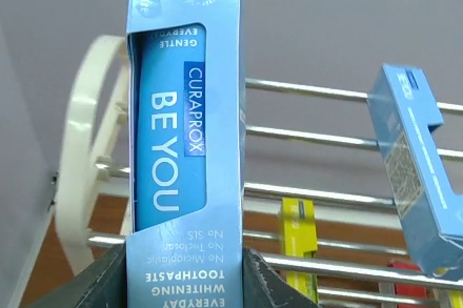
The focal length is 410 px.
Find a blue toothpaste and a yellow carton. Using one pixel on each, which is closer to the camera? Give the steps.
Blue toothpaste: pixel (170, 191), depth ≈ 13.3 cm
Yellow carton: pixel (297, 213), depth ≈ 43.0 cm
Comparison: 13.3 < 43.0
Closer: blue toothpaste
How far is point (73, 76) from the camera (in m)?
0.559
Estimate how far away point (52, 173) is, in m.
0.728
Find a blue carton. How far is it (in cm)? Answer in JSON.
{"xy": [444, 223], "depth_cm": 23.7}
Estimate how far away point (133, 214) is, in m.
0.133
